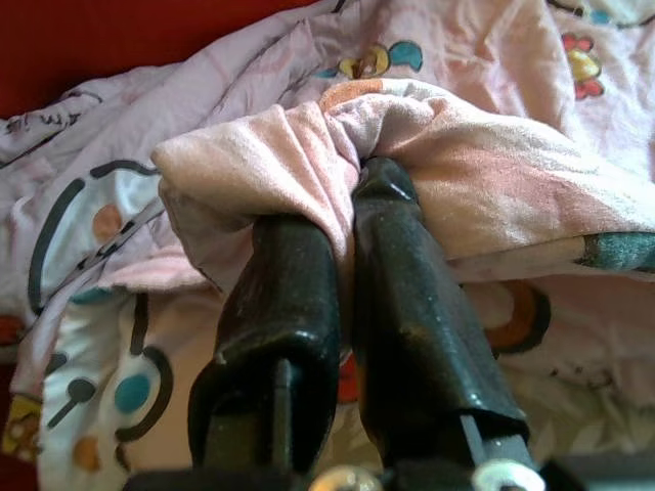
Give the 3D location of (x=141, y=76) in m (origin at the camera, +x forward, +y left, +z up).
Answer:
(0.437, 0.195, 0.178)

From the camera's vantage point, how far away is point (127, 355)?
29.7 cm

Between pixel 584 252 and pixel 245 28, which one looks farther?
pixel 245 28

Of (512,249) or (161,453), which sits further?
(161,453)

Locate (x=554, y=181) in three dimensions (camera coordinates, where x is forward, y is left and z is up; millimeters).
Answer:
(86, -49, 13)

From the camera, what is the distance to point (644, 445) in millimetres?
278

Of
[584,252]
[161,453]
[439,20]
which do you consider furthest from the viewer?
[439,20]

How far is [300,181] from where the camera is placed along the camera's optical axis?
0.07 metres

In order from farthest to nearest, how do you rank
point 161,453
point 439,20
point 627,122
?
point 439,20 → point 627,122 → point 161,453

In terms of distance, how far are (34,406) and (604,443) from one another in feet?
1.44

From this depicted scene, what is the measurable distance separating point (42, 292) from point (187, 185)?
355 millimetres

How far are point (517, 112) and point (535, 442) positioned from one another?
1.099 feet

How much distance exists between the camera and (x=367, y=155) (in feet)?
0.32

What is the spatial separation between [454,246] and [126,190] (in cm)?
35.4

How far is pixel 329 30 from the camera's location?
0.54 meters

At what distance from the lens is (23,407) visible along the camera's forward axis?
35.0 centimetres

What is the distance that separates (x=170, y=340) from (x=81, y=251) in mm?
128

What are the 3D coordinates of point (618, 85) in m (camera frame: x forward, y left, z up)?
(0.478, -0.348, 0.186)

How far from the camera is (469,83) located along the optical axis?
478 mm

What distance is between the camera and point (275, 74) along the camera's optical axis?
48.5 cm

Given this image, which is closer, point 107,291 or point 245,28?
point 107,291

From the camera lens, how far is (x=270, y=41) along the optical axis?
0.51 m

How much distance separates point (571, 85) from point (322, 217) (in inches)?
20.35
